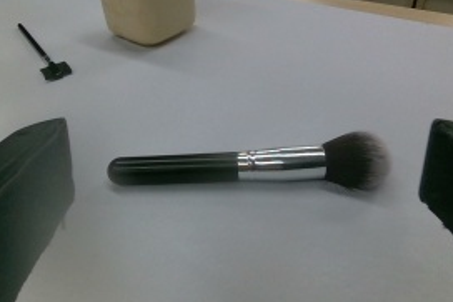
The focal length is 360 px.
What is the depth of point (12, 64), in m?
0.365
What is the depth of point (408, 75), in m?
0.308
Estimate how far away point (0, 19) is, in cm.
47.6
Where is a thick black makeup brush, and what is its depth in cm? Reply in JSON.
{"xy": [347, 161], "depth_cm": 20.3}
